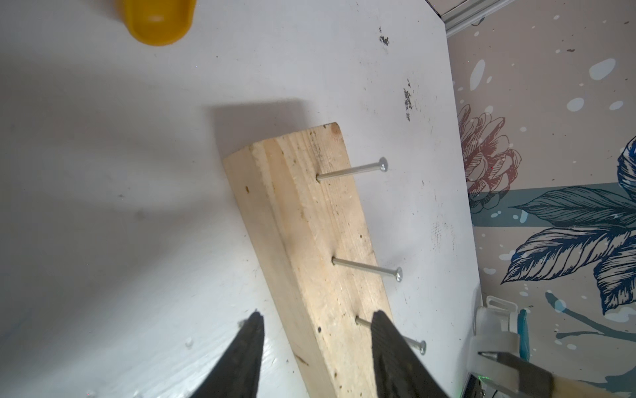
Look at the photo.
closest to claw, the wooden block near column 303, row 216 or the nail near column 339, row 174:
The wooden block.
